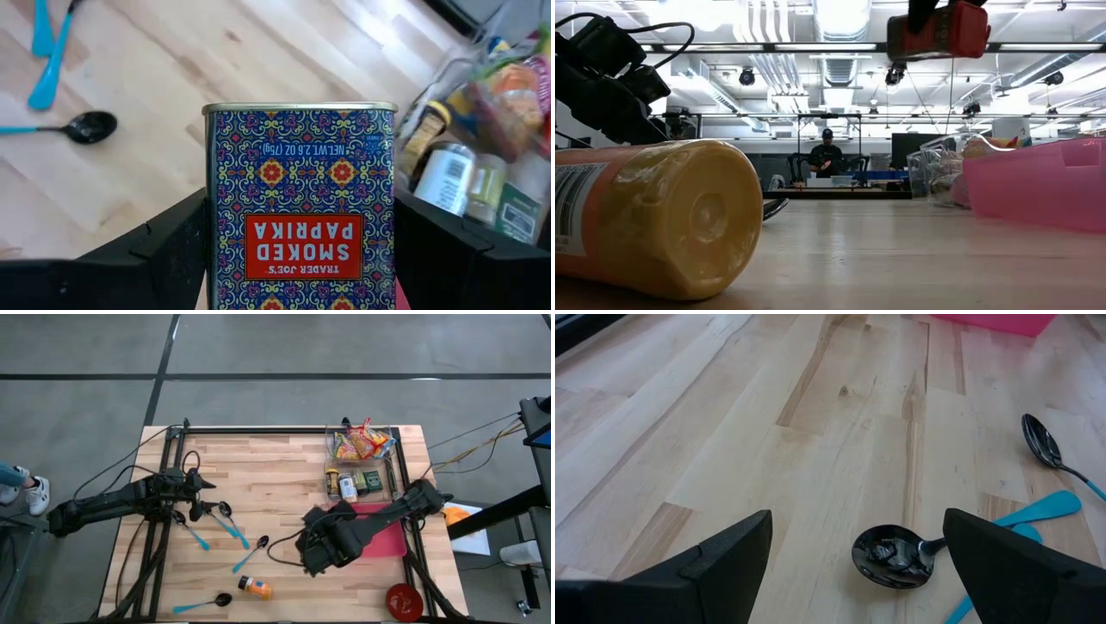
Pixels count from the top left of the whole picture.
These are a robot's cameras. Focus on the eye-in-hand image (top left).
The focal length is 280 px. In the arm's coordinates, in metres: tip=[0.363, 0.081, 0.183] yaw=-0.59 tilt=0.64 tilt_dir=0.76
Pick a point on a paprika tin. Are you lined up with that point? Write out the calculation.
Paprika tin: pixel (300, 207)
Where the gripper would land if lowered straight down: (300, 201)
Offset right in the picture ≈ -0.006 m
Offset up in the picture ≈ -0.004 m
Picture right, in the arm's axes = (cos(yaw), sin(yaw)) = (cos(-0.59), sin(-0.59)) = (0.831, -0.556)
Picture up, in the arm's axes = (-sin(yaw), cos(yaw)) = (0.556, 0.831)
Move = offset right × picture right + offset up × picture up = -0.006 × (0.831, -0.556) + (-0.004) × (0.556, 0.831) = (-0.007, 0.000) m
Target = tip + move = (0.363, 0.081) + (-0.007, 0.000) = (0.356, 0.081) m
Length of the move = √((-0.007)² + 0.000²) = 0.007 m
Lined up (within 0.02 m)? 0.007 < 0.02, so yes
